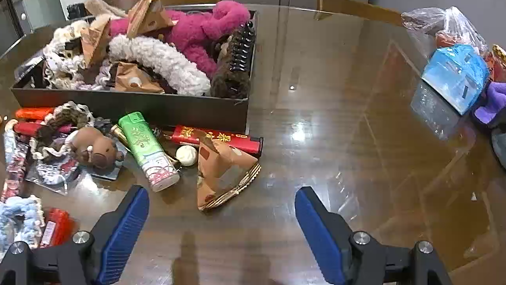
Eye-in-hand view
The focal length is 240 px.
Input: In this image, is the green lighter @ (146, 149) narrower than 10 millimeters?
Output: Nope.
Input: how far away is the green lighter @ (146, 149) from the camera in this shot
[mm] Tell me briefly.
Output: 184 millimeters, roughly.
Input: Estimate how far the brown triangular snack packet @ (221, 173) lies from the dark box @ (146, 102) in the physical scene. [mm] Tell me briefly.
Output: Approximately 99 millimeters.
Input: Tell which is farther away: the brown triangular snack packet @ (221, 173) or the dark box @ (146, 102). Tell me briefly.
Output: It's the dark box.
